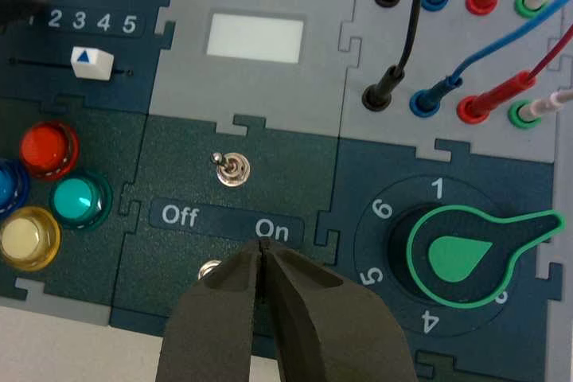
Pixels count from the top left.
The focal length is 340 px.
Carrying the taller upright toggle located at (x=231, y=169) to the green knob located at (x=461, y=256) means a horizontal move to the right in the frame.
In image terms, the vertical direction the taller upright toggle located at (x=231, y=169) must move to reach the green knob located at (x=461, y=256) is down.
